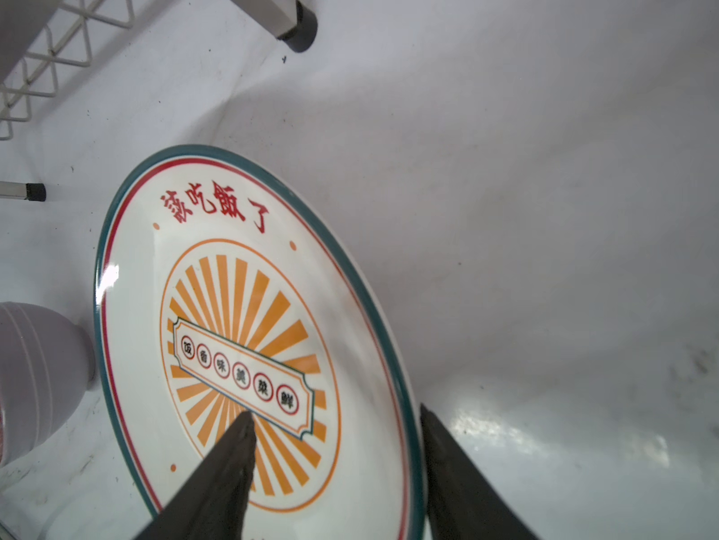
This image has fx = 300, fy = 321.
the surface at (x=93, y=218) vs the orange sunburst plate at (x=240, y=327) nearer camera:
the orange sunburst plate at (x=240, y=327)
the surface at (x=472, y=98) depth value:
10.3 cm
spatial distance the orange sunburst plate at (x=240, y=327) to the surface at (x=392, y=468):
8.6 cm
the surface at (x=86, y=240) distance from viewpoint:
23.1 cm
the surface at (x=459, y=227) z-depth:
11.2 cm
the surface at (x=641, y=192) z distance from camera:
9.1 cm
